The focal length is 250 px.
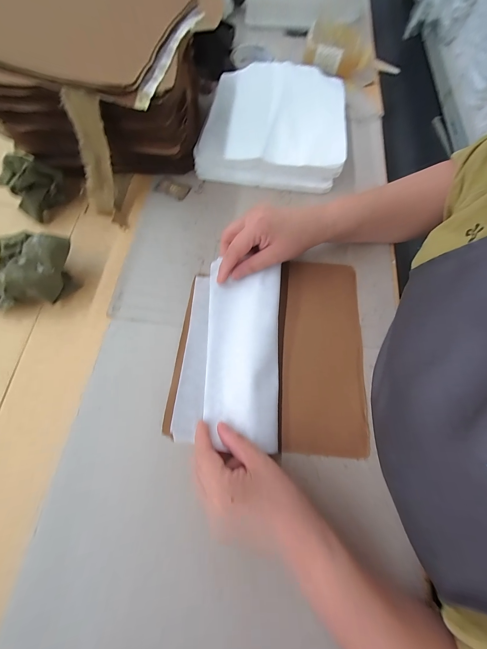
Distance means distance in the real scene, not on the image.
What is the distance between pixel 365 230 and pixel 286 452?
278mm

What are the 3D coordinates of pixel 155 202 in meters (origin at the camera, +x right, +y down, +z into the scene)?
(-0.134, -0.185, 0.383)

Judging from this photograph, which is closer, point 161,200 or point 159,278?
point 159,278

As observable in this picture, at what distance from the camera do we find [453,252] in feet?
0.736

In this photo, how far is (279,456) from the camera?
0.263 meters

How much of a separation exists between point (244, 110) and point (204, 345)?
397mm

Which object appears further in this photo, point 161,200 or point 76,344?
point 161,200

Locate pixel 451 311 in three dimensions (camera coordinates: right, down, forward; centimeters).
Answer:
(16.8, -1.0, 20.4)

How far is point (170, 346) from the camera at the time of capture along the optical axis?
306 millimetres

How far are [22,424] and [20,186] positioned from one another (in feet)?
0.954

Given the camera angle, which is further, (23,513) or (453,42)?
(453,42)

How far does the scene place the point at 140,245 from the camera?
1.147 feet

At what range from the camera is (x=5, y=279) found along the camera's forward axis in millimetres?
269

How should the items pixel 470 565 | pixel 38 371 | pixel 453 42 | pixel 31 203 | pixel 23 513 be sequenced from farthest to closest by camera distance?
pixel 453 42
pixel 31 203
pixel 38 371
pixel 23 513
pixel 470 565

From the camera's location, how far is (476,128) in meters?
1.418

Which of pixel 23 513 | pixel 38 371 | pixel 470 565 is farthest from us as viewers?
pixel 38 371

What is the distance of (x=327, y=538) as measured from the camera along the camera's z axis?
18.8 cm

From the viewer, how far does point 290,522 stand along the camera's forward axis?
0.612ft

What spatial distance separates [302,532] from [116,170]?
1.651 ft

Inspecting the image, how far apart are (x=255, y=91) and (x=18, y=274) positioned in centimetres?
45.3

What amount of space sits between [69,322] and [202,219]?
0.743ft

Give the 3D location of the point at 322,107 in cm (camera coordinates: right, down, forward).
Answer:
(13.5, -37.0, 43.5)

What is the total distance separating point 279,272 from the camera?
0.313 m
